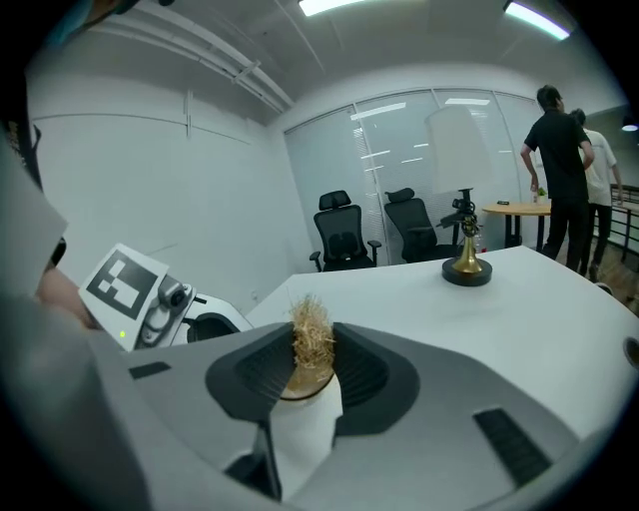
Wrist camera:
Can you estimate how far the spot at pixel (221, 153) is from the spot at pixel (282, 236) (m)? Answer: 1.253 metres.
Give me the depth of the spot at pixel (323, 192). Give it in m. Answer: 2.040 metres.
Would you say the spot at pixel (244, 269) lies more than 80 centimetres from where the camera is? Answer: Yes.
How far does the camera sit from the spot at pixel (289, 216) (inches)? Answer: 89.5 inches.
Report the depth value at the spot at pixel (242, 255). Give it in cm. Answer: 141.2 centimetres.
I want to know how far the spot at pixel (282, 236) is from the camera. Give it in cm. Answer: 204.7 centimetres.
